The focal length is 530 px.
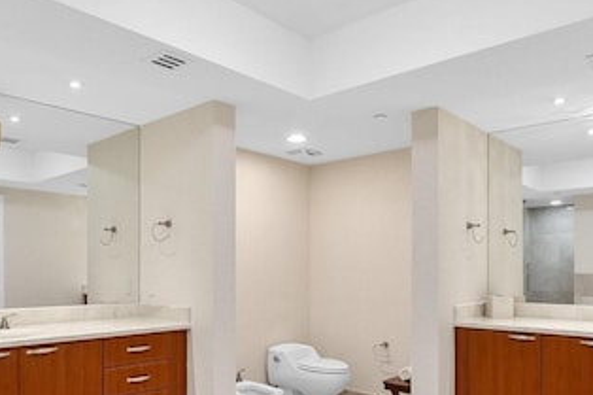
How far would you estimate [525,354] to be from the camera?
3026mm

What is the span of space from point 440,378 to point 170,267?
6.02ft

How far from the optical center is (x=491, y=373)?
10.3 feet

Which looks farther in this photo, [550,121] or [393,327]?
[393,327]

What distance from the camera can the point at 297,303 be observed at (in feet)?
15.5

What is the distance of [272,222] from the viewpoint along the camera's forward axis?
15.1ft

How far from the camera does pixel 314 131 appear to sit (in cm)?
389

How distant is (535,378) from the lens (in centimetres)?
297

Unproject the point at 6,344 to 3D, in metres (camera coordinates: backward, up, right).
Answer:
(-2.34, -0.69, -1.35)

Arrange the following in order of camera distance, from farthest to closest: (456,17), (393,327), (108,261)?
1. (393,327)
2. (108,261)
3. (456,17)

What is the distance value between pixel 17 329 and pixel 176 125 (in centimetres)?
156

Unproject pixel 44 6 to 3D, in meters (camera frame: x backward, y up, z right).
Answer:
(-2.18, 0.73, -0.99)

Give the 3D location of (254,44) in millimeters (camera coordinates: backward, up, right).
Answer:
(-2910, 781, -228)

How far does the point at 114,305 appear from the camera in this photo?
341cm

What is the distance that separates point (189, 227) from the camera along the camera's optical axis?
10.8ft

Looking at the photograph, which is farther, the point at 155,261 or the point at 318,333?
the point at 318,333

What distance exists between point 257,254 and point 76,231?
5.11 feet

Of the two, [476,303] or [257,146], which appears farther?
[257,146]

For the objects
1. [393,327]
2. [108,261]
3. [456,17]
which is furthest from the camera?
[393,327]

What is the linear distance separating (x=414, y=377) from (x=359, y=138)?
181 centimetres

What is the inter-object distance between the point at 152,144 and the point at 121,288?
3.25 ft

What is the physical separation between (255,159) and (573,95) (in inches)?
93.3

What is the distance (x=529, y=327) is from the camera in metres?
3.03
